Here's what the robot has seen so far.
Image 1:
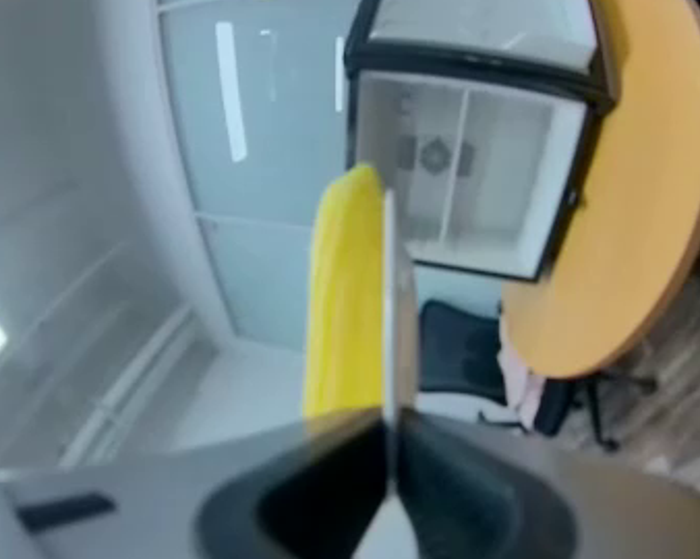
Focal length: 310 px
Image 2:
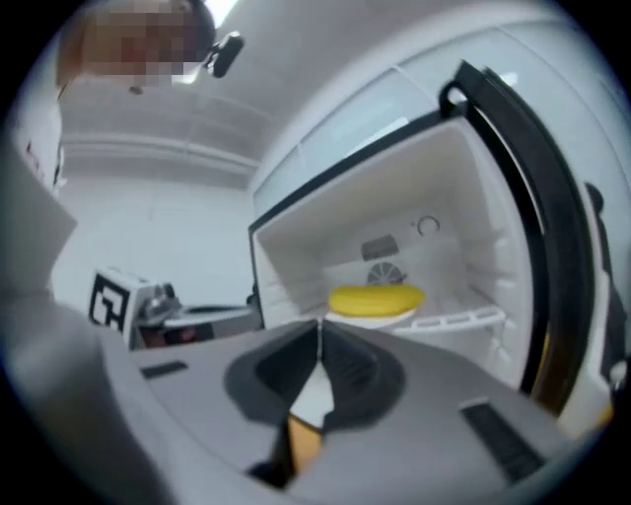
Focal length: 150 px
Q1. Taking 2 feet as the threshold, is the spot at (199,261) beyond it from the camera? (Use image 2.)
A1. yes

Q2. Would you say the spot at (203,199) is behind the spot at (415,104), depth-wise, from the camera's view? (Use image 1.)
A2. yes

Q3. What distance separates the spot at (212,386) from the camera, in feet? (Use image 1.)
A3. around 7.7 feet

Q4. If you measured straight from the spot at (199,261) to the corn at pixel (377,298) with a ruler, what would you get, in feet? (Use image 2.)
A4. around 6.5 feet

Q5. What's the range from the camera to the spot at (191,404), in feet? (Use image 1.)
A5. around 7.3 feet

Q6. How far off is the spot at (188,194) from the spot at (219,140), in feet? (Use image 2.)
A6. around 2.7 feet

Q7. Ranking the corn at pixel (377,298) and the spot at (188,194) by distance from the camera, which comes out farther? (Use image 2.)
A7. the spot at (188,194)

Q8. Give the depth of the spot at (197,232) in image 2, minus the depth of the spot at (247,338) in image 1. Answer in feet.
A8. -2.9 feet

